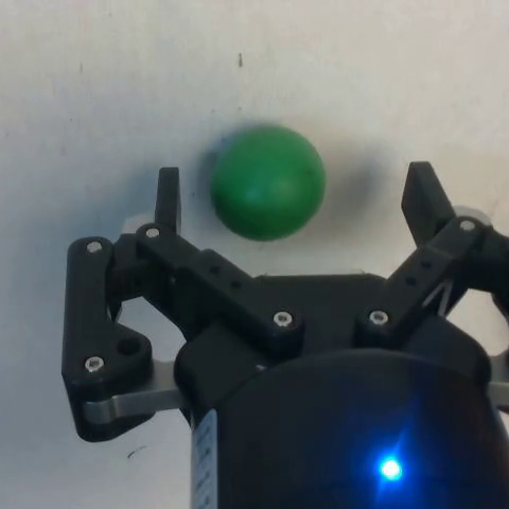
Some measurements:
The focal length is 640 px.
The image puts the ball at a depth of nine inches.
